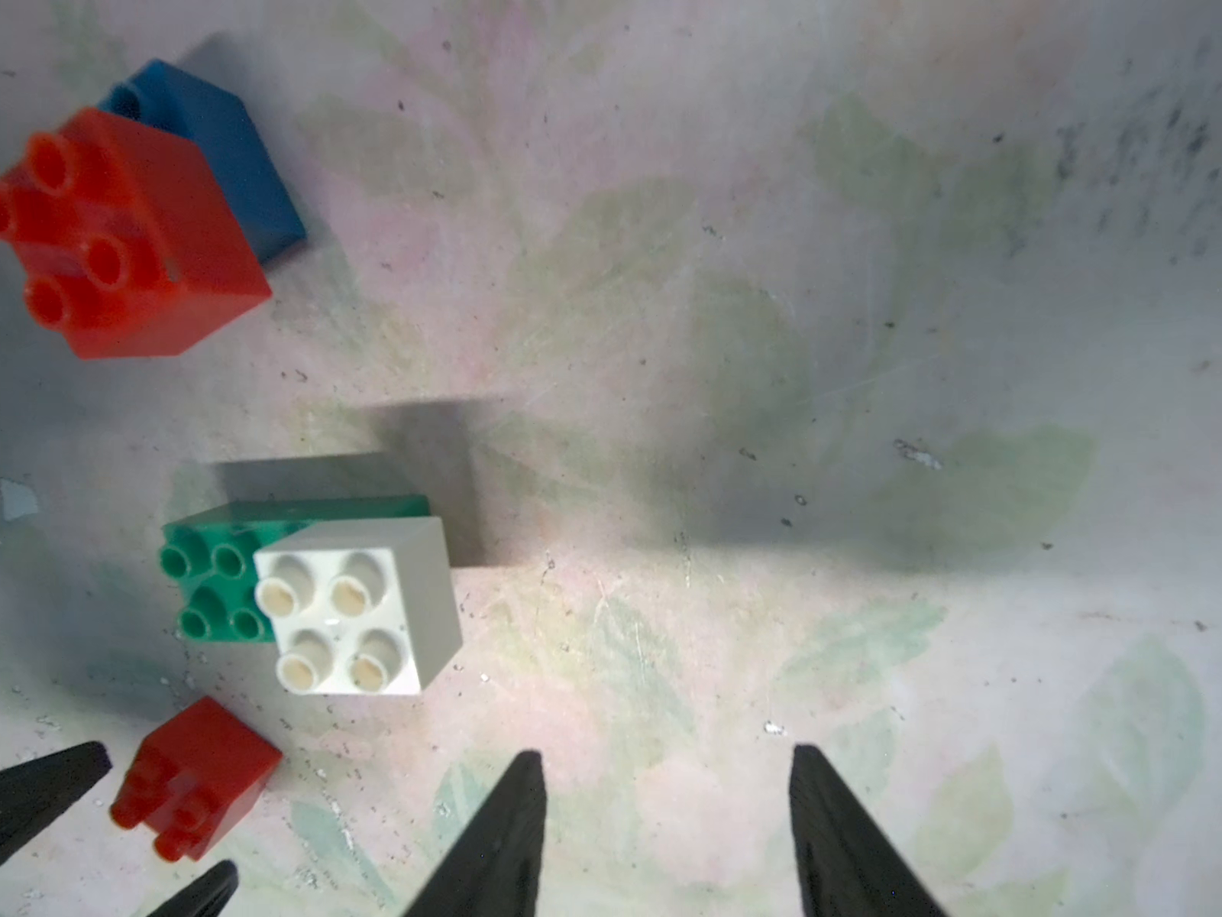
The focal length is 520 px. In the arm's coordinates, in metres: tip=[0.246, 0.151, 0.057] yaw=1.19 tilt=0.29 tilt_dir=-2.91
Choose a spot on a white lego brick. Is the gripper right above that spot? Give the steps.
White lego brick: pixel (355, 594)
Spot straight below the gripper: (684, 630)
Offset right in the image ≈ -0.063 m
Offset up in the image ≈ 0.023 m
Image right, in the arm's axes = (cos(yaw), sin(yaw)) = (cos(1.19), sin(1.19)) = (0.372, 0.928)
Image up, in the arm's axes = (-sin(yaw), cos(yaw)) = (-0.928, 0.372)
Move = offset right * image right + offset up * image up = -0.063 * (0.372, 0.928) + 0.023 * (-0.928, 0.372) = (-0.045, -0.050) m
New position = tip + move = (0.246, 0.151) + (-0.045, -0.050) = (0.201, 0.101) m
Distance to move = sqrt((-0.045)^2 + (-0.050)^2) = 0.067 m
Lined up (within 0.02 m)? 0.067 >= 0.02, so no
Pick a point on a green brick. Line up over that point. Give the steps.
Green brick: pixel (213, 539)
Spot straight below the gripper: (684, 630)
Offset right in the image ≈ -0.116 m
Offset up in the image ≈ 0.024 m
Image right, in the arm's axes = (cos(yaw), sin(yaw)) = (cos(1.19), sin(1.19)) = (0.372, 0.928)
Image up, in the arm's axes = (-sin(yaw), cos(yaw)) = (-0.928, 0.372)
Move = offset right * image right + offset up * image up = -0.116 * (0.372, 0.928) + 0.024 * (-0.928, 0.372) = (-0.065, -0.099) m
New position = tip + move = (0.246, 0.151) + (-0.065, -0.099) = (0.181, 0.052) m
Distance to move = sqrt((-0.065)^2 + (-0.099)^2) = 0.118 m
Already lined up (within 0.02 m)? 0.118 >= 0.02, so no
